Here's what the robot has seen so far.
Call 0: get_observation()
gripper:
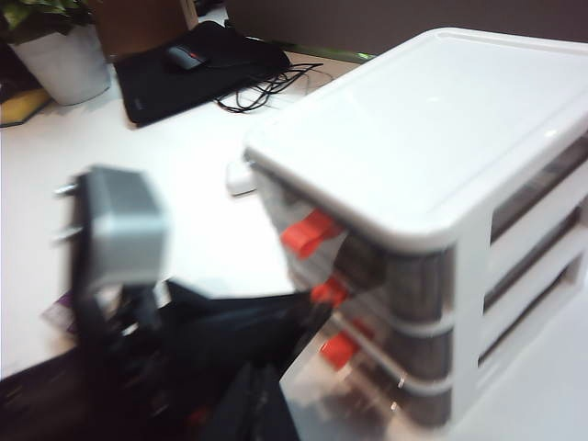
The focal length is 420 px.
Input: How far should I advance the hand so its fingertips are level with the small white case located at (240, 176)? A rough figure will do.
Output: Approx. 359mm.
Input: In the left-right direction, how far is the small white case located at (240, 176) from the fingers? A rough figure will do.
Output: It comes to 65mm to the left.
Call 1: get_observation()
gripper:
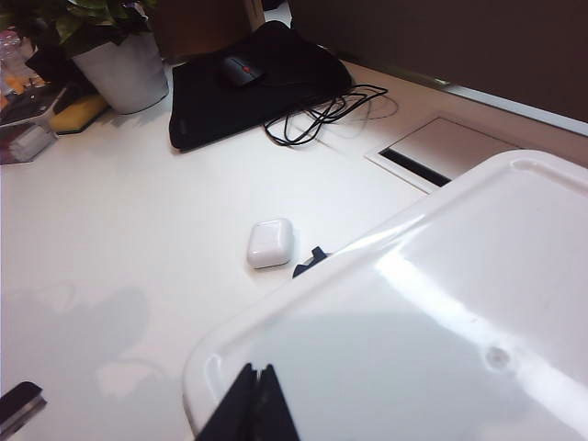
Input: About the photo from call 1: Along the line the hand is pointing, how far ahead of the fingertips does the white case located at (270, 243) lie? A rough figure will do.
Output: Approx. 264mm.
